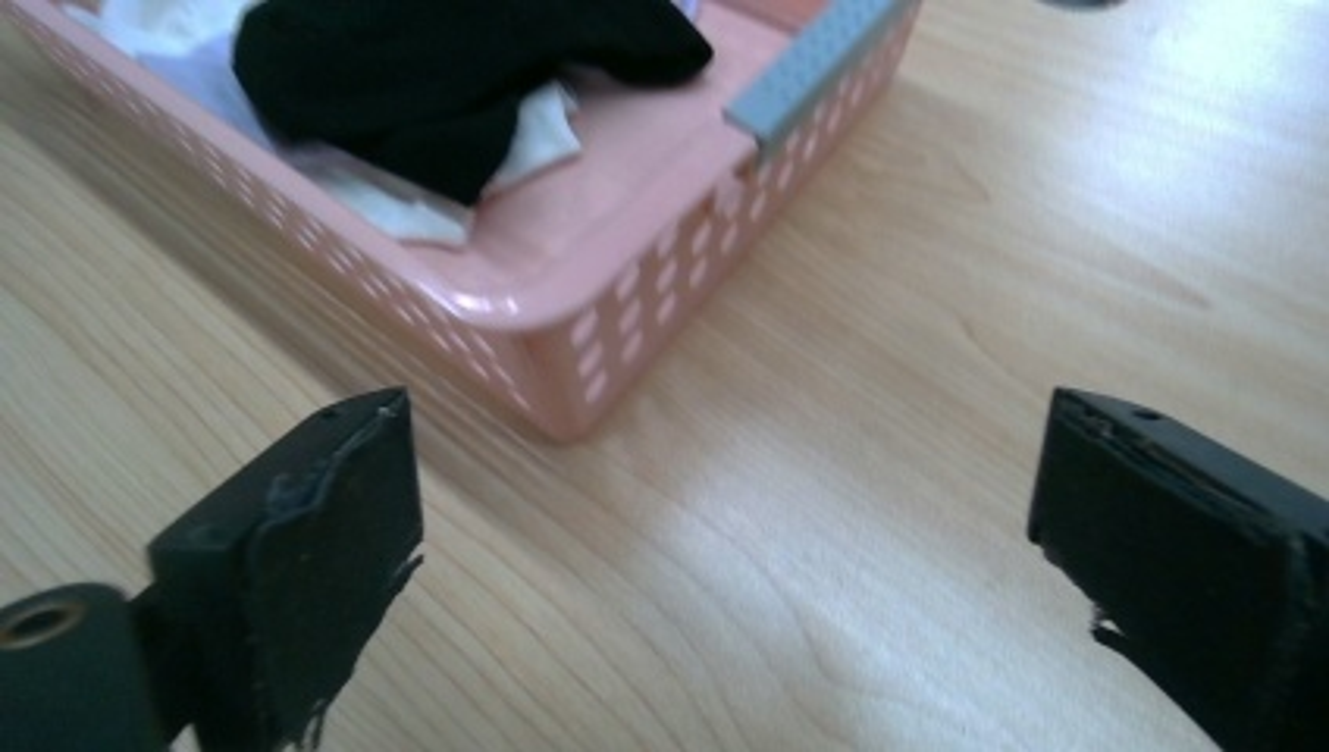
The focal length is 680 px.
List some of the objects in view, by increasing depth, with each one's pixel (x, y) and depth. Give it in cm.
pink plastic basket: [568, 283], 11.9 cm
black cloth: [424, 92], 22.7 cm
white cloth: [186, 45], 26.5 cm

